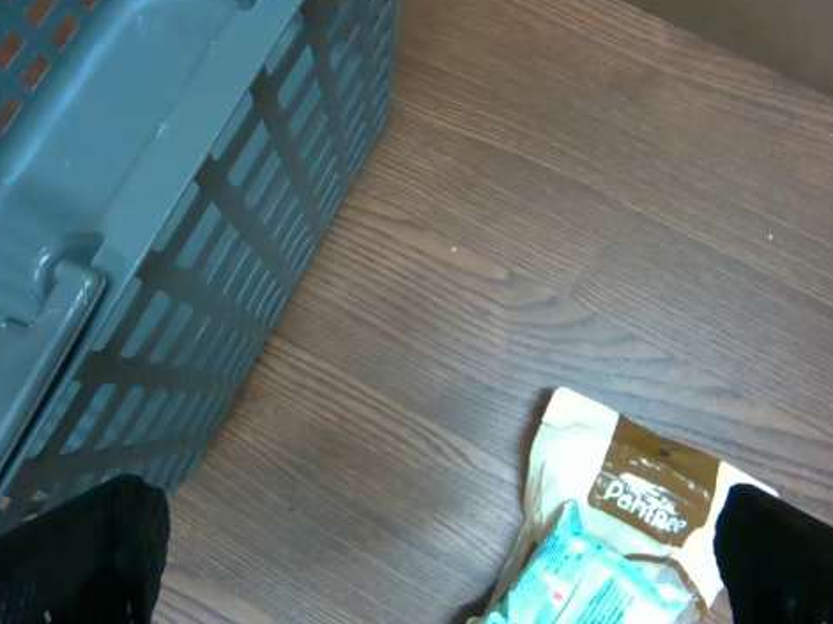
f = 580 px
Of the grey slatted basket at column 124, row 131 and the snack bag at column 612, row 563, the one closer to the gripper's fingertips is the snack bag.
